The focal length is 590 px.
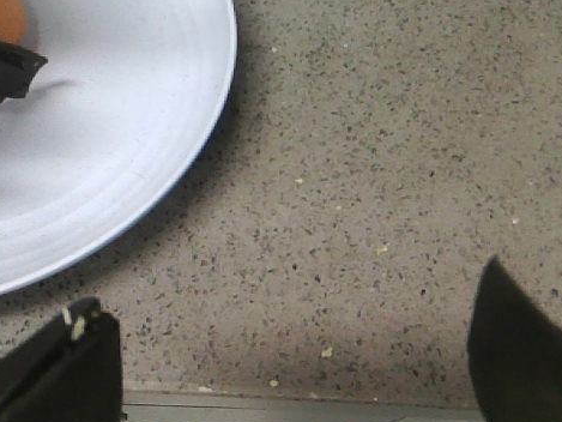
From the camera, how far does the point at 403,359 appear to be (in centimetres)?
22.7

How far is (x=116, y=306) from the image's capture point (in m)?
0.229

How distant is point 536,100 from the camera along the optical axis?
277mm

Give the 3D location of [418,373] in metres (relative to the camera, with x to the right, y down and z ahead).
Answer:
(0.051, 0.060, 0.225)

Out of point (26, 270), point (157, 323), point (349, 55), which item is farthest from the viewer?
point (349, 55)

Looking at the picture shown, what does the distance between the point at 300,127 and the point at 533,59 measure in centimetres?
12.3

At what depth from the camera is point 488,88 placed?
0.278 m

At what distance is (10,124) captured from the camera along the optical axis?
0.844ft

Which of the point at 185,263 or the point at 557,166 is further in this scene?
the point at 557,166

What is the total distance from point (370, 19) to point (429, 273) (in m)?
0.133

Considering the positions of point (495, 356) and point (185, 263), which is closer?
point (495, 356)

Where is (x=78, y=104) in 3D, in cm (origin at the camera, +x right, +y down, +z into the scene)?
(-9.1, -4.8, 26.3)

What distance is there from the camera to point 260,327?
0.748 ft

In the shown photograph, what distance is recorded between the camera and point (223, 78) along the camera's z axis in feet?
0.777

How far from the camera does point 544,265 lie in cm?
24.4

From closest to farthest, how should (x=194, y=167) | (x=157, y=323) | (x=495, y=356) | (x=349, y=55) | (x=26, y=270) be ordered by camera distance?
(x=495, y=356) < (x=26, y=270) < (x=157, y=323) < (x=194, y=167) < (x=349, y=55)

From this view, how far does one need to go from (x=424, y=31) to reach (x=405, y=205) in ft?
0.318

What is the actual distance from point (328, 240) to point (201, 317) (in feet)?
0.195

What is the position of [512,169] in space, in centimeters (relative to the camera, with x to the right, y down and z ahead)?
(10.2, -1.8, 26.1)

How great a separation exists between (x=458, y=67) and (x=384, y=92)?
4.0 centimetres

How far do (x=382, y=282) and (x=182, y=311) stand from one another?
7.9cm

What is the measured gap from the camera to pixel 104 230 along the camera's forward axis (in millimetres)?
211

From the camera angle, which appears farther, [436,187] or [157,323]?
[436,187]
